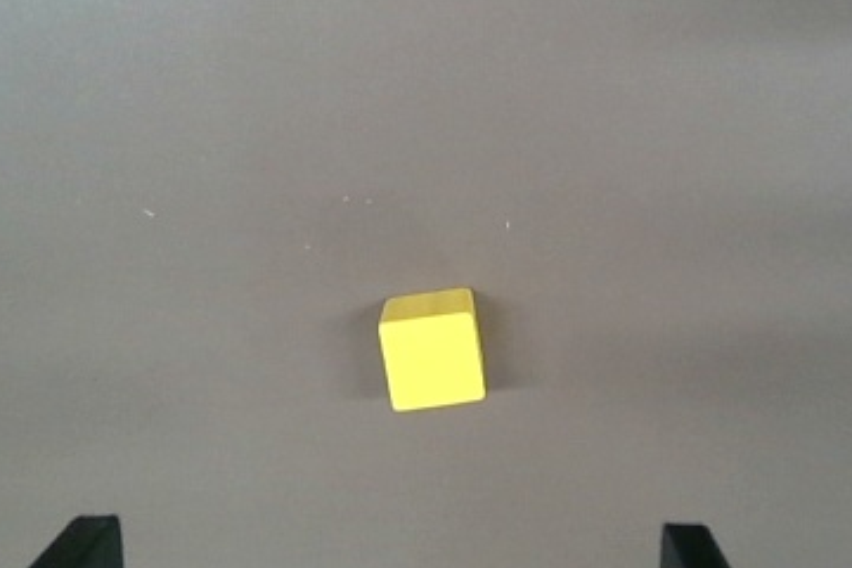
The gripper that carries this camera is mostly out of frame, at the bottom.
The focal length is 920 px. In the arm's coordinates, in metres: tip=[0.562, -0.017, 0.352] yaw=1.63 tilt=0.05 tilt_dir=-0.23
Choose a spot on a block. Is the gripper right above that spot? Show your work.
Block: pixel (431, 349)
Going straight down, the gripper lands at: (443, 217)
Error right in the image ≈ -0.006 m
Error up in the image ≈ -0.062 m
Image right, in the arm's axes = (cos(yaw), sin(yaw)) = (cos(1.63), sin(1.63)) = (-0.059, 0.998)
Image up, in the arm's axes = (-sin(yaw), cos(yaw)) = (-0.998, -0.059)
Move = error right · image right + error up · image up = -0.006 · (-0.059, 0.998) + (-0.062) · (-0.998, -0.059) = (0.062, -0.002) m
Target = tip + move = (0.562, -0.017) + (0.062, -0.002) = (0.624, -0.019) m
Length of the move = √(0.062² + (-0.002)²) = 0.062 m
Lined up (within 0.02 m)? 0.062 ≥ 0.02, so no
